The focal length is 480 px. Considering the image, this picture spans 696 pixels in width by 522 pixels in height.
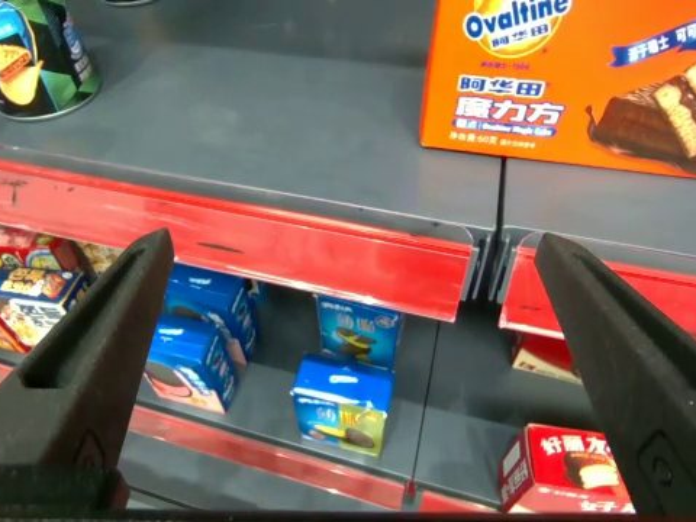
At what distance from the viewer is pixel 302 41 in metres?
0.35

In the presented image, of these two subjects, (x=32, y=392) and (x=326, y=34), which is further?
(x=326, y=34)

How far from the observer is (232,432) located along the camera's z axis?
1.941 ft

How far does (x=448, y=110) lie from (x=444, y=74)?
20 millimetres

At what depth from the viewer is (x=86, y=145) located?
0.27 metres

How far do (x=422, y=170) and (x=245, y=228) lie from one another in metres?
0.10

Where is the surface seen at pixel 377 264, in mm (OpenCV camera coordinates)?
(14, 2, 237)

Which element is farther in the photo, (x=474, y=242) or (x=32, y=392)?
(x=474, y=242)

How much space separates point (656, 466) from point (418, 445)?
53.5 cm

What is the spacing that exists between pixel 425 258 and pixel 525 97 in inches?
3.55

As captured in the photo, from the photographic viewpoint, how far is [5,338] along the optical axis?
610 millimetres

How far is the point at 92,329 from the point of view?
8.6 cm

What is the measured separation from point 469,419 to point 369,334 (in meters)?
0.17

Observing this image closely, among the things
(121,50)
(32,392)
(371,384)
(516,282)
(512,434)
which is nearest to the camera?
(32,392)

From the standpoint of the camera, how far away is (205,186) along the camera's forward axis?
9.87 inches

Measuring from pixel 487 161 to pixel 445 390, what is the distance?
0.43 m

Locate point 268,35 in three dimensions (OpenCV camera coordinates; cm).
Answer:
(-6.0, -17.2, 35.6)

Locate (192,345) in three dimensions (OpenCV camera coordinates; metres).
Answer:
(-0.171, 0.093, 0.511)

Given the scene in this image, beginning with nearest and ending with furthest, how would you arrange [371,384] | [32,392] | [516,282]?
1. [32,392]
2. [516,282]
3. [371,384]

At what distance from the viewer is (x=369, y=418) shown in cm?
49.0

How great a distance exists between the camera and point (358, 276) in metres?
0.24

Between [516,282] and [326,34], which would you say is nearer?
[516,282]

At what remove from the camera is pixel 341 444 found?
1.861ft
